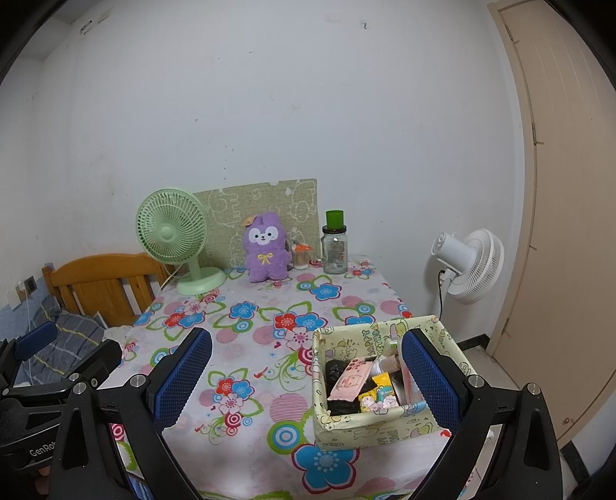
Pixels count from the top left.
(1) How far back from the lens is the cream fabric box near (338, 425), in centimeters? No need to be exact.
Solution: 19 centimeters.
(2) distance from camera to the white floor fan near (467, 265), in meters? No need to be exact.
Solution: 0.69 meters.
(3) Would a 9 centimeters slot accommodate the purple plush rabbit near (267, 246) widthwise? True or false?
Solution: False.
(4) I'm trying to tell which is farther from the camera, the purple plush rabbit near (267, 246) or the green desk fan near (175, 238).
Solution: The purple plush rabbit.
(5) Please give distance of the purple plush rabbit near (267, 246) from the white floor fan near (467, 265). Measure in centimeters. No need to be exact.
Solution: 69 centimeters.
